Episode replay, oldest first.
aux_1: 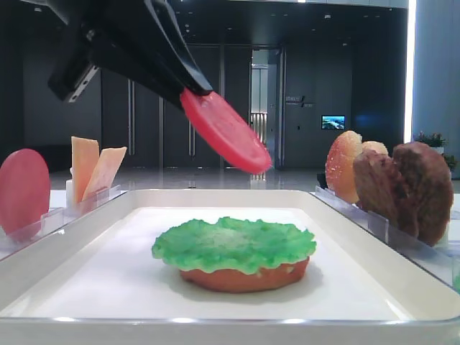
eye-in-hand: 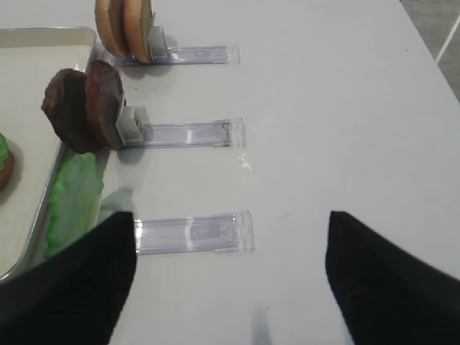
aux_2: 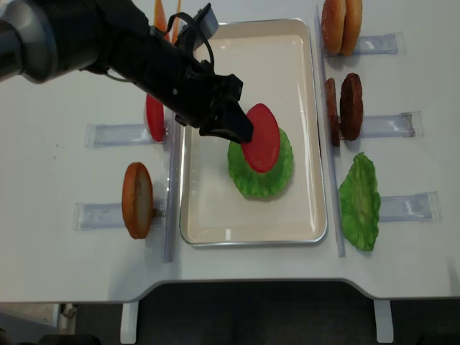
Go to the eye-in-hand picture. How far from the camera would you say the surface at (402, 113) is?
approximately 419 mm
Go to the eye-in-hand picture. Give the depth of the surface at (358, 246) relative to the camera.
approximately 97 mm
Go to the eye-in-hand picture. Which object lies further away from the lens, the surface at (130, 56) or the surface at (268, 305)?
the surface at (130, 56)
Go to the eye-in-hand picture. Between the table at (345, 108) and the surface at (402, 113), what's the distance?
approximately 66 mm
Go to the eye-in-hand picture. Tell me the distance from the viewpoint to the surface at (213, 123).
approximately 397 mm
